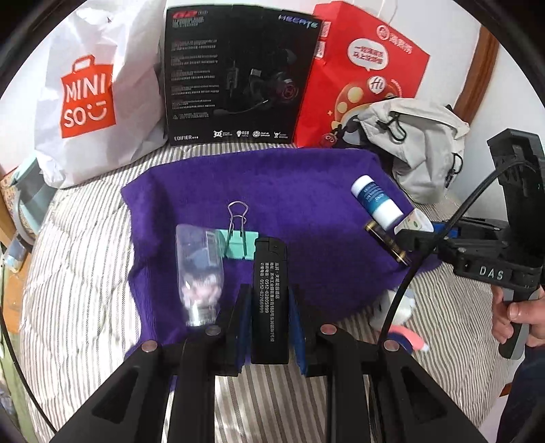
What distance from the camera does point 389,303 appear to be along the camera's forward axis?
160mm

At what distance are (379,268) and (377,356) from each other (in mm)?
176

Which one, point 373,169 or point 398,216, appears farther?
point 373,169

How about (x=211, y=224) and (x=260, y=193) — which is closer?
(x=211, y=224)

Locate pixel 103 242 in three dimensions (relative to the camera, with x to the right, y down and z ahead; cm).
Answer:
(-19.3, 0.7, 18.6)

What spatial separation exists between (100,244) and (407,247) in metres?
0.320

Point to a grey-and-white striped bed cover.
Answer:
(85,259)

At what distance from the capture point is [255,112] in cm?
28.4

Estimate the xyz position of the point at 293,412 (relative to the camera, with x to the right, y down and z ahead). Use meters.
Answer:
(0.020, 0.145, 0.127)

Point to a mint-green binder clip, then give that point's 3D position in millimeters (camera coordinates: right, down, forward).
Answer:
[240,244], at (-27, 7, 194)

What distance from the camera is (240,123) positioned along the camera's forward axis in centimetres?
29.4

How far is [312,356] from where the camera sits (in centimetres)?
6.6

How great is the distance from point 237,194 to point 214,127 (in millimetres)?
138

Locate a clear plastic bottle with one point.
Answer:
(198, 273)

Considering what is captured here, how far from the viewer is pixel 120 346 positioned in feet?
0.437

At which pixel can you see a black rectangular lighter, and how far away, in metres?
(269,300), 0.114 metres

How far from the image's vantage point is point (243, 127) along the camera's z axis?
0.302m

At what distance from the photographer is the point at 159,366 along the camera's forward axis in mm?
57

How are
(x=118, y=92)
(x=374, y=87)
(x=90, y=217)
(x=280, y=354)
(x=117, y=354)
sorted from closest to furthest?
1. (x=280, y=354)
2. (x=117, y=354)
3. (x=118, y=92)
4. (x=90, y=217)
5. (x=374, y=87)

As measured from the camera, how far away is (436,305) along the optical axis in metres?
0.201

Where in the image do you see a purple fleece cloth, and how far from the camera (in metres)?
[273, 184], 0.265 metres

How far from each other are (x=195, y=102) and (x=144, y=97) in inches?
3.07
